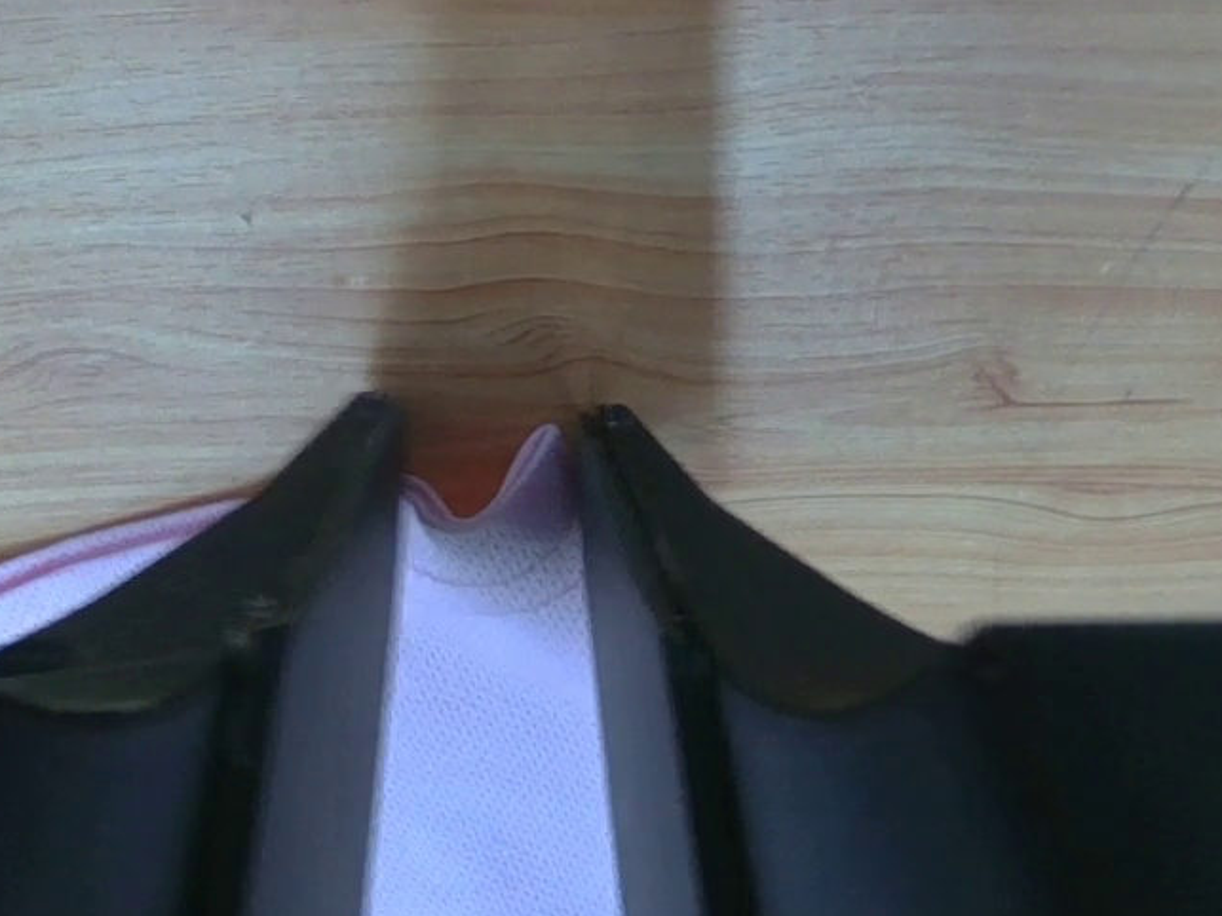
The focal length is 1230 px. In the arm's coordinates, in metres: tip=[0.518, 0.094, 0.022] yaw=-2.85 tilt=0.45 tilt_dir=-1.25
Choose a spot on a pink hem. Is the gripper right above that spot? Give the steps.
Pink hem: at (525, 495)
Going straight down, the gripper lands at: (485, 414)
Error right in the image ~ 0.005 m
Error up in the image ~ -0.012 m
Image right, in the arm's axes = (cos(yaw), sin(yaw)) = (cos(-2.85), sin(-2.85)) = (-0.958, -0.287)
Image up, in the arm's axes = (-sin(yaw), cos(yaw)) = (0.287, -0.958)
Move = error right * image right + error up * image up = 0.005 * (-0.958, -0.287) + (-0.012) * (0.287, -0.958) = (-0.008, 0.010) m
Target = tip + move = (0.518, 0.094) + (-0.008, 0.010) = (0.510, 0.104) m
Length of the move = sqrt((-0.008)**2 + 0.010**2) = 0.013 m
Lined up (within 0.02 m)? 0.013 < 0.02, so yes
